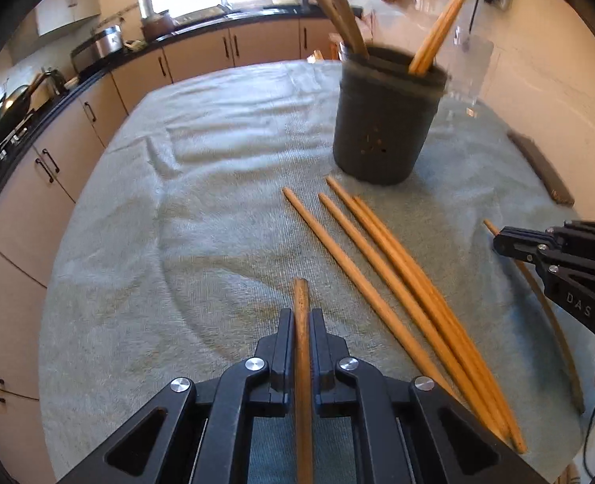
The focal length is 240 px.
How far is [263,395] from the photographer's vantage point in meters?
0.07

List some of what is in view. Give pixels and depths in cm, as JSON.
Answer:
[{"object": "wrinkled grey-green towel", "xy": [209, 211], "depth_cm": 17.6}, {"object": "dark cylindrical holder", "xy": [384, 121], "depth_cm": 14.0}]

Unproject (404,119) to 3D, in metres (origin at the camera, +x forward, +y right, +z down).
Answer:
(0.134, 0.070, -0.081)

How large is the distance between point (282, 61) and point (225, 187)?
130.9 centimetres

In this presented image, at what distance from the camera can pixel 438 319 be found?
0.12m

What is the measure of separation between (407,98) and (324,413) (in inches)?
6.51

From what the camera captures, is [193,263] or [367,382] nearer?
[367,382]

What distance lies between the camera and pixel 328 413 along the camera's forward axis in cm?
6.4

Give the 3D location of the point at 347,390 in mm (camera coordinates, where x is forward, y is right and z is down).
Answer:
(67, 16, 48)

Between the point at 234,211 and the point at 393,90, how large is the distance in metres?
0.14

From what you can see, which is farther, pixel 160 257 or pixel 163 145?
pixel 163 145

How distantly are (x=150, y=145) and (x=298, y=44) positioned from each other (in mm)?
1233

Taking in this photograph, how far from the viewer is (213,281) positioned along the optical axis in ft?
0.48

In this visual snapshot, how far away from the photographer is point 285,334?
3.83 inches

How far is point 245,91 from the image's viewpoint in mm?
301

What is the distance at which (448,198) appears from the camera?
183 millimetres

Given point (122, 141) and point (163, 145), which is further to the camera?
point (122, 141)

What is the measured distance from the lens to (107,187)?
0.20 meters
